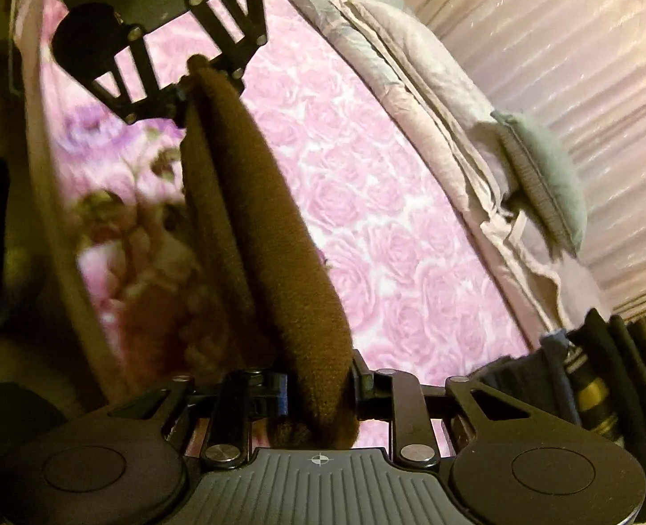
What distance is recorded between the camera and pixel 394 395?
0.082 meters

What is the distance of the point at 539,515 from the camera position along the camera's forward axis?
0.033 meters

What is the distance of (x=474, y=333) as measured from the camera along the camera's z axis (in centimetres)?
65.8

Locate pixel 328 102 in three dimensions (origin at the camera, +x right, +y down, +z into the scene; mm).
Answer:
(15, -369, 698)

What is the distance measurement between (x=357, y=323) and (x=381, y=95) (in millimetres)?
664

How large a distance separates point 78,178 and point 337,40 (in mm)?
830

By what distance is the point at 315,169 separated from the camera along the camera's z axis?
1.878 ft

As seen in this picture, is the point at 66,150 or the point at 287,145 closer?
the point at 66,150

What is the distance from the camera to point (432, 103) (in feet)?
2.626

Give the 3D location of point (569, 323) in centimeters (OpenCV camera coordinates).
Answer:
(69.0, 15.9, 72.1)

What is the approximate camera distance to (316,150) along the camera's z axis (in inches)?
23.58

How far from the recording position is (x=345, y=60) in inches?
33.36

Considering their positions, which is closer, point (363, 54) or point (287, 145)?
point (287, 145)

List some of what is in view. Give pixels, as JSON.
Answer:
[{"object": "brown garment", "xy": [267, 218]}, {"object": "pink curtain", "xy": [587, 80]}]

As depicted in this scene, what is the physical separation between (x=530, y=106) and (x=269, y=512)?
2050 mm

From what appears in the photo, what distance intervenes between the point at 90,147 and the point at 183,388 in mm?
420

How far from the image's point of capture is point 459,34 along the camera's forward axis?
1.500 m

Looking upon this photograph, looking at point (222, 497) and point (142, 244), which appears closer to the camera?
point (222, 497)
